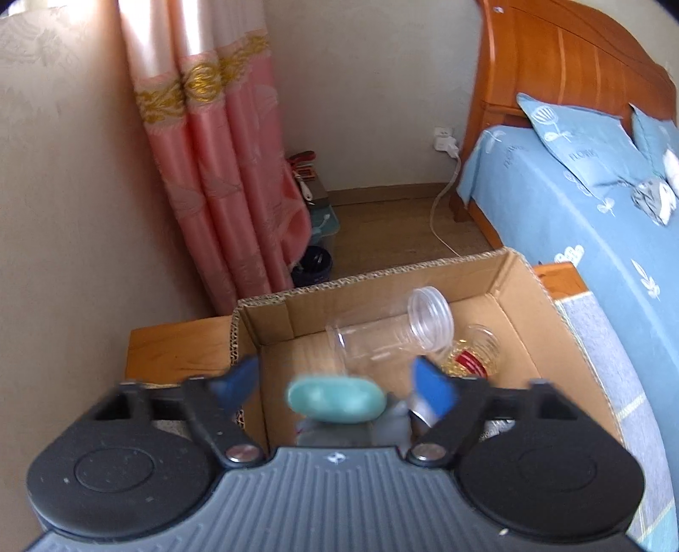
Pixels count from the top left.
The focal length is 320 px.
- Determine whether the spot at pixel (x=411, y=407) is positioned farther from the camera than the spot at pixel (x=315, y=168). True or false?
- False.
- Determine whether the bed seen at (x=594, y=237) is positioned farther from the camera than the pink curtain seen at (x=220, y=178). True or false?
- True.
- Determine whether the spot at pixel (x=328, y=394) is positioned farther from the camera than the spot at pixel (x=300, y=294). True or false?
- False.
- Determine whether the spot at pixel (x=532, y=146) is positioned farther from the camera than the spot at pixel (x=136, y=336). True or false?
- True.
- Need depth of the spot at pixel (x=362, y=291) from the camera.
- Roughly 9.6 inches.
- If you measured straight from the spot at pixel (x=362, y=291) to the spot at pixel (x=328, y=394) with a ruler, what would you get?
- Roughly 3.7 inches.
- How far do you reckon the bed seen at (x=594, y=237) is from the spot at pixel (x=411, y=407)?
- Roughly 27.6 inches.
